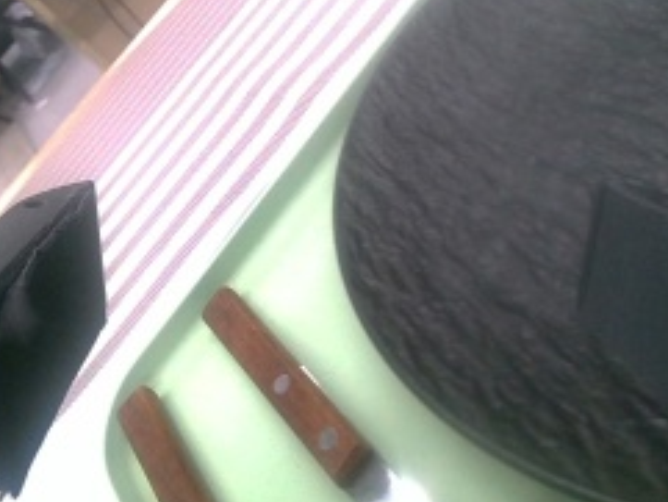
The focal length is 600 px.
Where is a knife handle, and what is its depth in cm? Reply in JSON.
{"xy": [317, 422], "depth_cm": 16.4}
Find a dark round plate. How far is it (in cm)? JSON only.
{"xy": [636, 51], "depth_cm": 17.6}
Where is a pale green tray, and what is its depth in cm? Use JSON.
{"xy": [278, 497], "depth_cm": 17.6}
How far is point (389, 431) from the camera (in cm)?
16.6
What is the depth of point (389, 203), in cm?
18.9
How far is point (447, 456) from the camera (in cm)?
15.2
